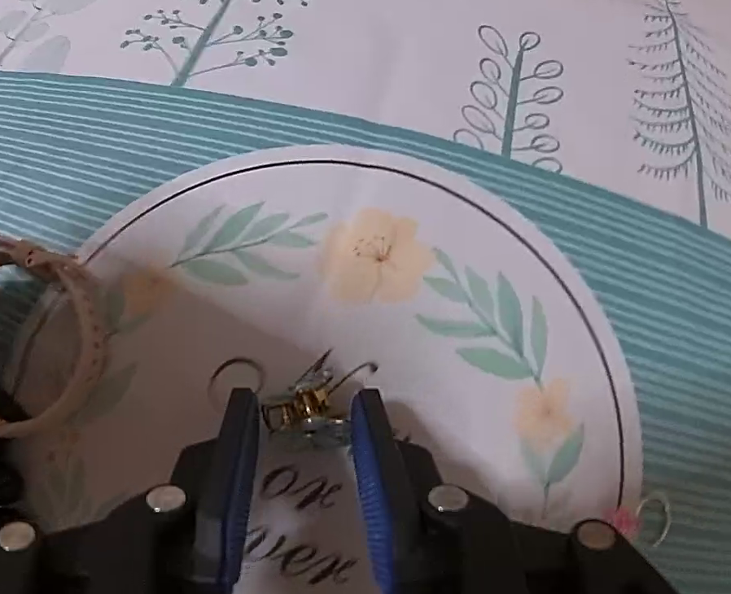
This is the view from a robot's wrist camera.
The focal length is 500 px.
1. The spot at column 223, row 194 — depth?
Around 15.7 centimeters.
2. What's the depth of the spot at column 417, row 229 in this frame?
Around 15.1 centimeters.
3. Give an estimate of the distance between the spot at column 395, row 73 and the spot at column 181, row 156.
Around 8.4 centimeters.
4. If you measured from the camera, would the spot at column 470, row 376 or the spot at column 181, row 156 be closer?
The spot at column 470, row 376.
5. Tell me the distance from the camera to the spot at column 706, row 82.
Around 17.3 centimeters.
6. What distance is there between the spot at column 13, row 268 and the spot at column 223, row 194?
Around 8.6 centimeters.
